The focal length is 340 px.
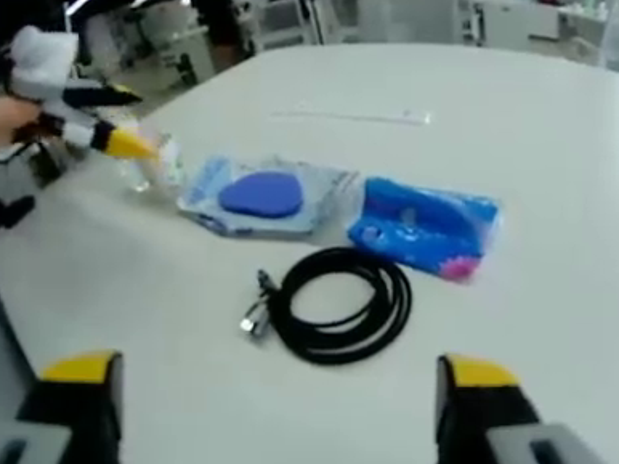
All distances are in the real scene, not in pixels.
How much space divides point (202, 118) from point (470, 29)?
104.33 inches

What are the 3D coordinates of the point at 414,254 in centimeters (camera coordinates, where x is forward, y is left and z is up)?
(28.4, -9.2, -2.0)

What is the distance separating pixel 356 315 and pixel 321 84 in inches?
23.92

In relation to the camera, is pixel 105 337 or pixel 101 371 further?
pixel 105 337

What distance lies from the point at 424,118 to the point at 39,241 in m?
0.678

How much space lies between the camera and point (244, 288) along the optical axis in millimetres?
302

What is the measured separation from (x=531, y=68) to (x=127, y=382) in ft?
3.192

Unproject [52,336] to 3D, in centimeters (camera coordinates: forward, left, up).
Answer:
(27.9, 28.0, -12.3)

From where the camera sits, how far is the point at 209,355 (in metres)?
0.250

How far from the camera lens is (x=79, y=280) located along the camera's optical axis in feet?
1.134

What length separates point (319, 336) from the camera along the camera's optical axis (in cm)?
24.0

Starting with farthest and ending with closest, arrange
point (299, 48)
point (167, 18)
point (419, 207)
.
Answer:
point (167, 18), point (299, 48), point (419, 207)

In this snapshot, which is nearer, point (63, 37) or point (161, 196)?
point (63, 37)

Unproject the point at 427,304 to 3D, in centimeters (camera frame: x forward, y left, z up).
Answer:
(25.3, -9.5, -5.8)

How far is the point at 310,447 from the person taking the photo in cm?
18.6

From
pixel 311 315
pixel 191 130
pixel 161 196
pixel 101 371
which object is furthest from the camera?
pixel 191 130

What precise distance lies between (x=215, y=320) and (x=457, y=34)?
51.31 inches

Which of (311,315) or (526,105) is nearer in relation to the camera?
(311,315)

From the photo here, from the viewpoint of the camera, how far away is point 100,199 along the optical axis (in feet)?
1.631

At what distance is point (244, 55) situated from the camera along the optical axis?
10.897ft

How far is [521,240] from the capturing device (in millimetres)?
276

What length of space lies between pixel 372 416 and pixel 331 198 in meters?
0.219

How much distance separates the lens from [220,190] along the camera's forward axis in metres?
0.416
